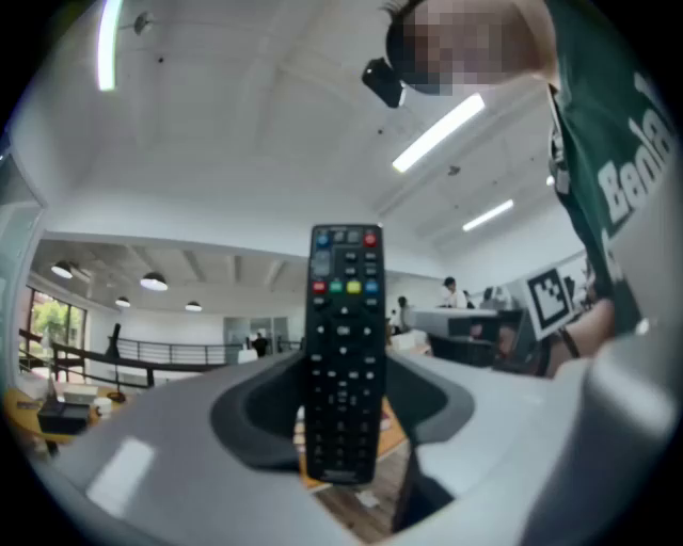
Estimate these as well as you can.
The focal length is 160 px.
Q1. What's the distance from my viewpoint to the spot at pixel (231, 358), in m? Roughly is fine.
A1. The spot at pixel (231, 358) sits about 5.52 metres away.

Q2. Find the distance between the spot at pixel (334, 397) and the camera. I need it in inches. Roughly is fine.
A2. Roughly 3 inches from the viewpoint.

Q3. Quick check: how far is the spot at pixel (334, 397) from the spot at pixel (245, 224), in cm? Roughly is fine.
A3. I'd say 210 centimetres.

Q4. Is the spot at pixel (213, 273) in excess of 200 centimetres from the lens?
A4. yep

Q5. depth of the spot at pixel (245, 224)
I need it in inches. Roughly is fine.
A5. Roughly 67 inches.

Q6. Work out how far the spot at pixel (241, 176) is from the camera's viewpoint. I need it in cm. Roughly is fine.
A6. 187 centimetres, roughly.

